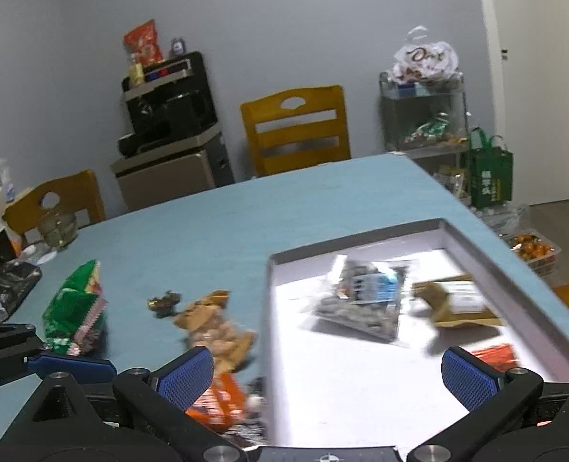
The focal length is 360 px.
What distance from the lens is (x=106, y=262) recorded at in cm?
58.3

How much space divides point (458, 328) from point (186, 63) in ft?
4.895

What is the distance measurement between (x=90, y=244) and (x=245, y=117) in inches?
35.01

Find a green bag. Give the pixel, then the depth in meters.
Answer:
(75,310), 0.314 meters

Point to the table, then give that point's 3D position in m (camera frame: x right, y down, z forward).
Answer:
(226, 218), at (-0.101, -0.022, 0.609)

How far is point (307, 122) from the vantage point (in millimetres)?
1471

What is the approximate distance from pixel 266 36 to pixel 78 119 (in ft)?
3.333

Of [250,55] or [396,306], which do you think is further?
[250,55]

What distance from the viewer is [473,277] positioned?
0.291m

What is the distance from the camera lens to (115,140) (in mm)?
1591

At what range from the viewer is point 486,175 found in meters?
1.406

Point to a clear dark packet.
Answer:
(364, 302)

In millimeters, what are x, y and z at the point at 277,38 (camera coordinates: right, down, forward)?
(-55, -842, 1401)

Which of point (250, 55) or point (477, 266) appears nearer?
point (477, 266)

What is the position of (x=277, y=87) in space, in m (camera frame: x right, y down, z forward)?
(-0.043, -0.635, 1.491)

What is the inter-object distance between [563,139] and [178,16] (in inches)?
85.77

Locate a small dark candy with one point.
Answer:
(163, 303)

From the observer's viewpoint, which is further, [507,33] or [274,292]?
[507,33]

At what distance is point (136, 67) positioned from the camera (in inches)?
52.75

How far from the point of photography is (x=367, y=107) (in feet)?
4.935

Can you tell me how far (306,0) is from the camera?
1.323 m

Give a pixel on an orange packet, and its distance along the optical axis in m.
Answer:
(218, 403), 0.230 m

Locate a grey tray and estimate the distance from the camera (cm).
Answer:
(270, 300), 31.4 cm
